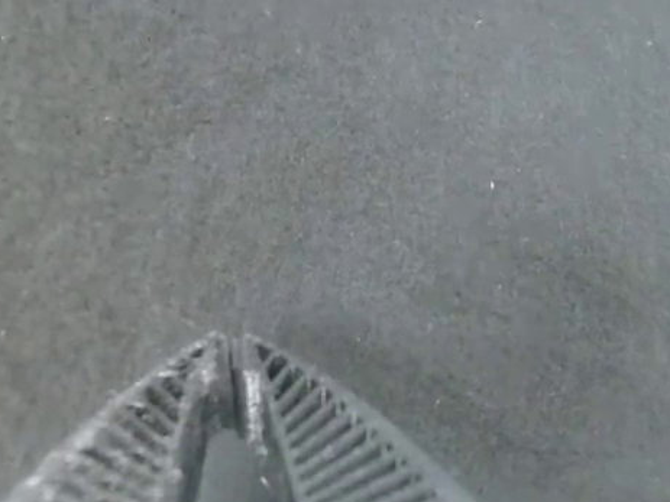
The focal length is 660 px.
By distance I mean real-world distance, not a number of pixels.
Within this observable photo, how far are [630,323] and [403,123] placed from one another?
0.266 feet

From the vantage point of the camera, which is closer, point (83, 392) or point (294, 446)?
point (294, 446)

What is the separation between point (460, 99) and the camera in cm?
18.9

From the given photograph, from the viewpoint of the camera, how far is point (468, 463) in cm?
16.0

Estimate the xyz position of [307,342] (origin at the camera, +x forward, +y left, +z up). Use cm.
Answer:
(15.7, 0.7, -2.2)

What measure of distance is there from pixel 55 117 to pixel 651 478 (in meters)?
0.173

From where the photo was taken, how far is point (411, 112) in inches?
7.22

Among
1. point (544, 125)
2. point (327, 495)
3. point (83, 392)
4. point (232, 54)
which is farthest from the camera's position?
point (544, 125)

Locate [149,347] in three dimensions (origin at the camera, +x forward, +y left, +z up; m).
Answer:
(0.146, 0.042, -0.022)

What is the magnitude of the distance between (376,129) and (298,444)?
101mm

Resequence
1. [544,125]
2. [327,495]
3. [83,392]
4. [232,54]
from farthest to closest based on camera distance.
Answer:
[544,125]
[232,54]
[83,392]
[327,495]

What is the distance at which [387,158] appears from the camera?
0.581ft

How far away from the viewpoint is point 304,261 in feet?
0.533

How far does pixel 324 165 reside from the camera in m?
0.172

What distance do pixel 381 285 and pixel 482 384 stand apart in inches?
1.38

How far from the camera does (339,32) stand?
184mm

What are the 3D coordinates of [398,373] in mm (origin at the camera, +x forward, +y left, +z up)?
(161, -15, -30)

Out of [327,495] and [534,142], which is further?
[534,142]

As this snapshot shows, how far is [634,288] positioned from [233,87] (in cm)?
12.1

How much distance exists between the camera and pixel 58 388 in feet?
0.454

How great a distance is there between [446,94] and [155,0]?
0.271ft

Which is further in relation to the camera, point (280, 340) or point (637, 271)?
point (637, 271)

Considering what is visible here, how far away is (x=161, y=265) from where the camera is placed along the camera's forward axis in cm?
15.2
